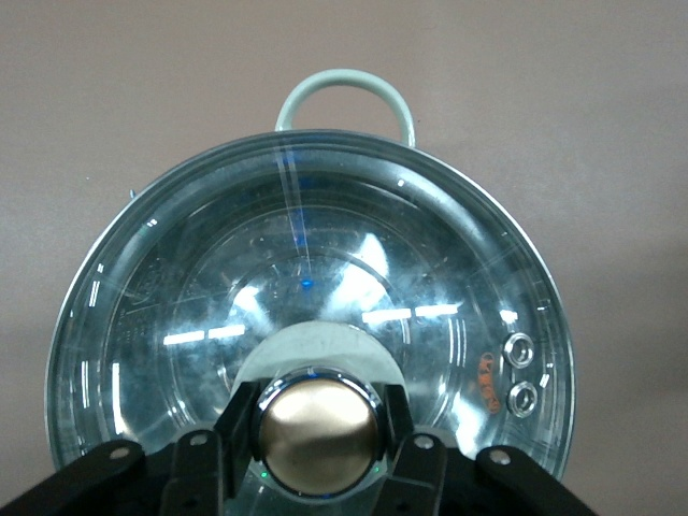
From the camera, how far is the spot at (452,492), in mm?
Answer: I'd estimate 105 millimetres.
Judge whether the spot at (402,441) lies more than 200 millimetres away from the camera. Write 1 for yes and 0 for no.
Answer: 0
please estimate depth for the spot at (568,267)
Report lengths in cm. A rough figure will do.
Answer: The depth is 34 centimetres.
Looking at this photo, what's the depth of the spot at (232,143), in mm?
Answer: I'd estimate 188 millimetres.
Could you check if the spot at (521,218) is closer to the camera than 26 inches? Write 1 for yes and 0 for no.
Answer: 1
